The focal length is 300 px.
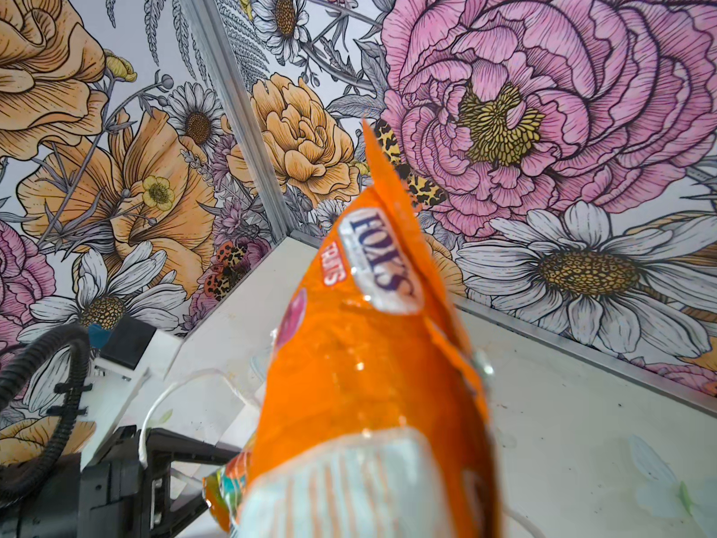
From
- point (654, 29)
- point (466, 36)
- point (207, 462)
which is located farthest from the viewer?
point (466, 36)

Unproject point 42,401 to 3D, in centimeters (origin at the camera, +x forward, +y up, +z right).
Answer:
(45.6, -21.9, -56.2)

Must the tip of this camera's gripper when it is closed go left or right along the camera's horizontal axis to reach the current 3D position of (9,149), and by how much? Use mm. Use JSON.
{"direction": "left", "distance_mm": 456}

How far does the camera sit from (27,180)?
0.377 meters

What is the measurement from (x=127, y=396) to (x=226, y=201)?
0.552 meters

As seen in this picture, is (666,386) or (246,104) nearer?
(666,386)

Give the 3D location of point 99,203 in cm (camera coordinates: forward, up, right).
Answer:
(45.7, 10.3, -43.5)

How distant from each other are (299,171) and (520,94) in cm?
43.5

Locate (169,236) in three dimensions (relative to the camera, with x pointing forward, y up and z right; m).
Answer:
(0.575, 0.061, -0.389)

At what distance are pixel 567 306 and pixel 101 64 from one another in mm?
784

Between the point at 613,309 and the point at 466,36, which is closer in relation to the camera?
the point at 466,36

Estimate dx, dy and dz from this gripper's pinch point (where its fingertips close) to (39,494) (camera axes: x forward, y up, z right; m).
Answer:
(0.058, -0.070, -0.177)

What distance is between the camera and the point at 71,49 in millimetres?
386

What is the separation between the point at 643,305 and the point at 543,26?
1.139 feet

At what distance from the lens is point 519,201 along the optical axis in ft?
1.447

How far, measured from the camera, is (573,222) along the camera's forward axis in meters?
0.422

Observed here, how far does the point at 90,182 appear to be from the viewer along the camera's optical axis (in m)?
0.439

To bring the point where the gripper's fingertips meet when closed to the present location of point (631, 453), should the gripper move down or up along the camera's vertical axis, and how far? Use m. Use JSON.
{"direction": "down", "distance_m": 0.167}

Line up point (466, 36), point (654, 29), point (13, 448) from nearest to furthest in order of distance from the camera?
1. point (654, 29)
2. point (466, 36)
3. point (13, 448)

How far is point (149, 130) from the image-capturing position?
1.617 ft

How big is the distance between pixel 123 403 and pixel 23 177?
0.417m

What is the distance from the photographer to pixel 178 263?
60.7 centimetres

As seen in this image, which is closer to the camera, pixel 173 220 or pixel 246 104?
pixel 173 220

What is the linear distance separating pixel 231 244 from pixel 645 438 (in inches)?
31.04

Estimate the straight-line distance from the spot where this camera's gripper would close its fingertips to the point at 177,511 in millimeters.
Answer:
188

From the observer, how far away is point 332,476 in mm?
54

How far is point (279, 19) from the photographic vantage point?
463mm
